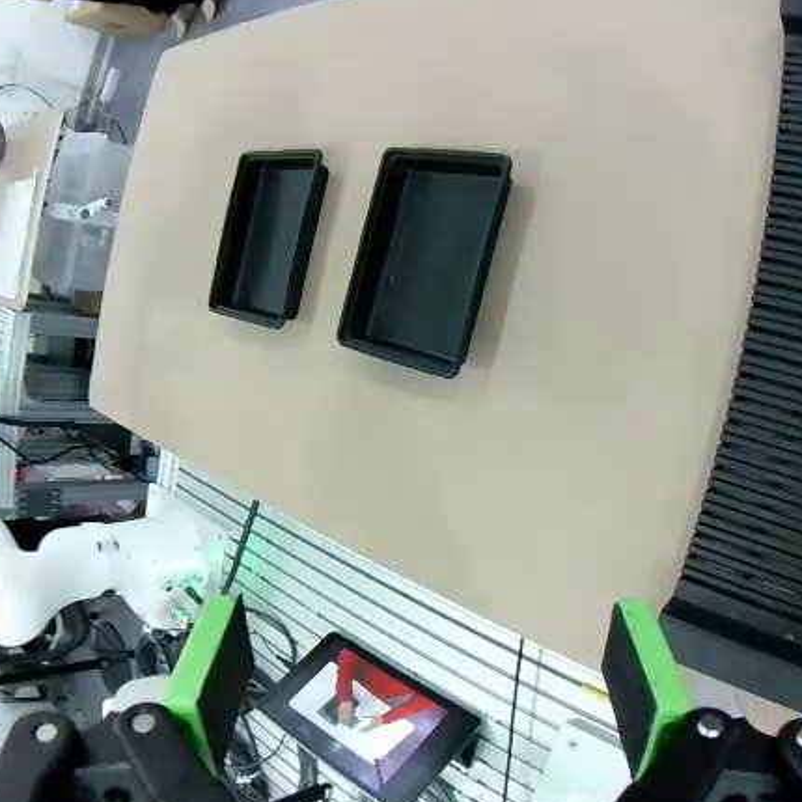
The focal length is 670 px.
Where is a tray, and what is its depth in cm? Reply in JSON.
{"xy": [437, 213], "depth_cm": 58.2}
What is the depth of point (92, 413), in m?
1.92
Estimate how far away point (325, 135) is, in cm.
67.2
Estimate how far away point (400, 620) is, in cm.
78.4
